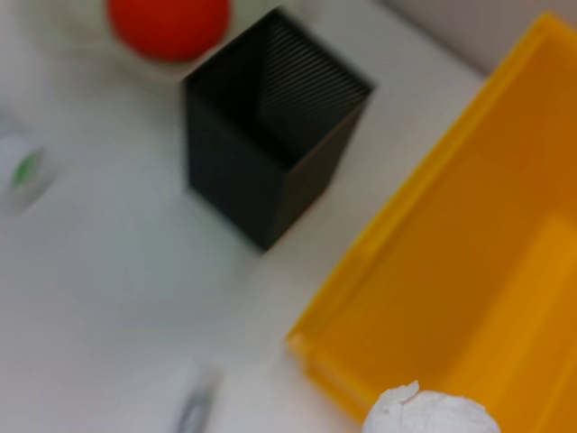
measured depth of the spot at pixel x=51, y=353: 31.2 centimeters
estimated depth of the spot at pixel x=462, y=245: 37.8 centimeters
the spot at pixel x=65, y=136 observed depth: 36.9 centimeters
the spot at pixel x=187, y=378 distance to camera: 31.6 centimeters
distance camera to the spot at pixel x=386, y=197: 38.5 centimeters
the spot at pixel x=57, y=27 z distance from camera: 40.4 centimeters
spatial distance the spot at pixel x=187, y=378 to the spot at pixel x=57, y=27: 27.2 centimeters
